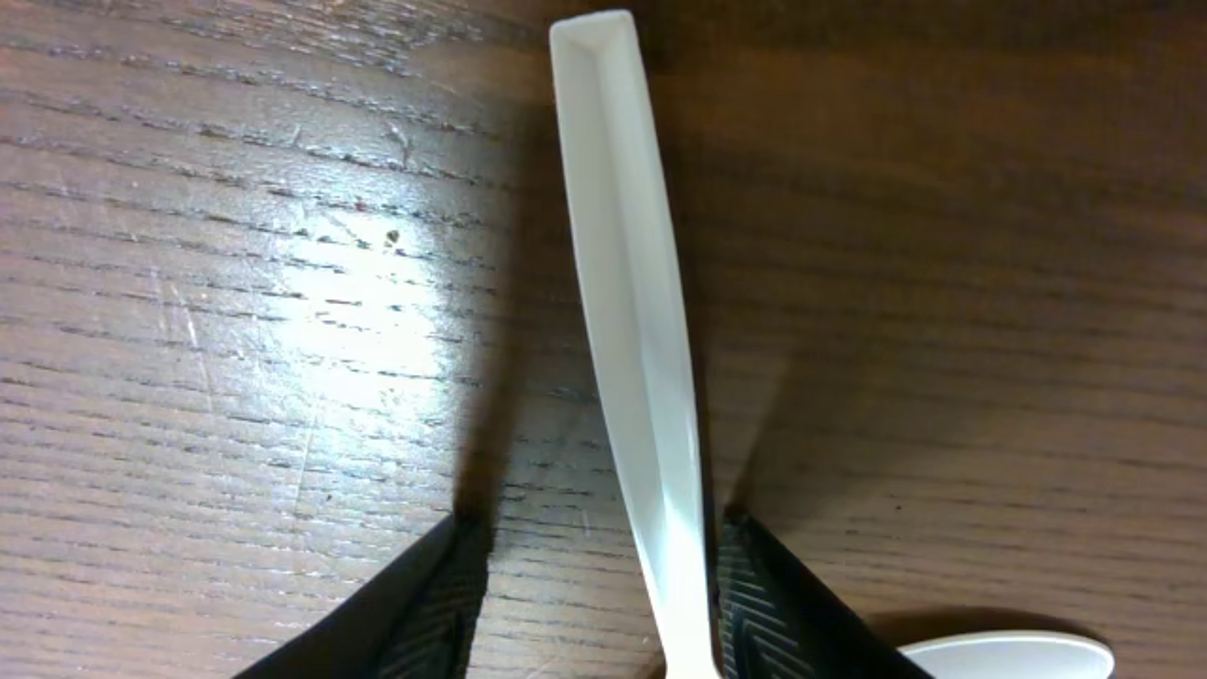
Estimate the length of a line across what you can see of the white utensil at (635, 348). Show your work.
Real size ≈ 1.1 cm
Edge pixels: (593, 355), (684, 340)
Apparent size = √((684 - 593)² + (355 - 340)²) = 92 px
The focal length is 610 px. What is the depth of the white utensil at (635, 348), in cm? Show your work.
Distance = focal length · real size / apparent size = 610 · 1.1 / 92 = 7.3 cm
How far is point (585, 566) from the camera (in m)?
0.098
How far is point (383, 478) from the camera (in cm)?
9.0
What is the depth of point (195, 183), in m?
0.068
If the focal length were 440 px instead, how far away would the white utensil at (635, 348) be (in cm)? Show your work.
Distance = focal length · real size / apparent size = 440 · 1.1 / 92 = 5.3 cm
